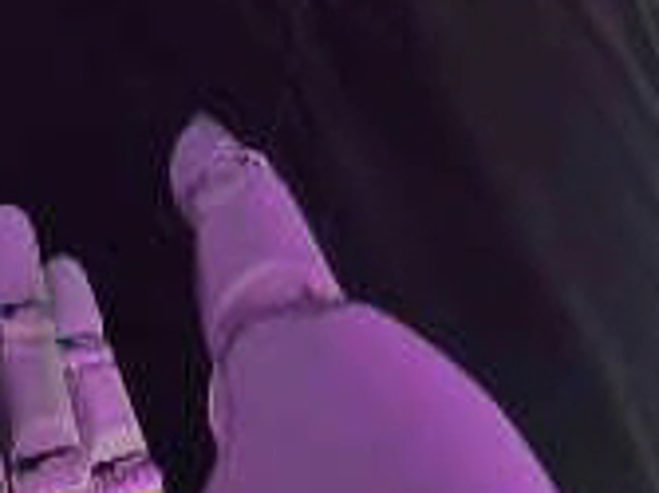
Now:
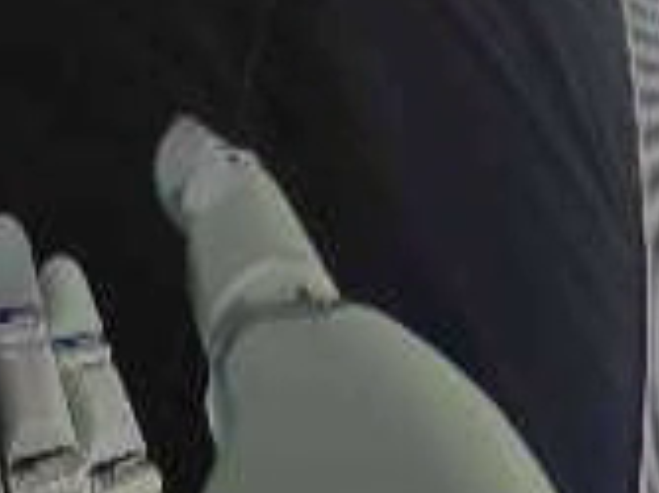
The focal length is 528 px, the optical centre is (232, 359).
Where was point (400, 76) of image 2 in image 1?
out of view
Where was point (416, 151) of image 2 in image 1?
[477, 66]
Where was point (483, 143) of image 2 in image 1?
[545, 58]
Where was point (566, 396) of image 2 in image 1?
[630, 320]
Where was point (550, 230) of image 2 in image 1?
[614, 149]
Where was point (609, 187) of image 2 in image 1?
out of view
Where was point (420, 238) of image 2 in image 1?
[483, 154]
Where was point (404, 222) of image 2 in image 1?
[467, 138]
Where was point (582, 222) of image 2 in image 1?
[646, 142]
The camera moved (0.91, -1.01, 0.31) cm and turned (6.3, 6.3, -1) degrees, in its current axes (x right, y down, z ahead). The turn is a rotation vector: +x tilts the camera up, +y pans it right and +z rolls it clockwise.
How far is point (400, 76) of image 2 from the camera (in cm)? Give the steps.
Same point in image 1: out of view, so can't triangulate
Estimated depth ≈ 79.4 cm
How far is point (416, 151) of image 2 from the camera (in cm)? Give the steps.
Same point in image 1: (477, 66)
Lens distortion: too large to triangulate
Estimated depth ≈ 80.4 cm
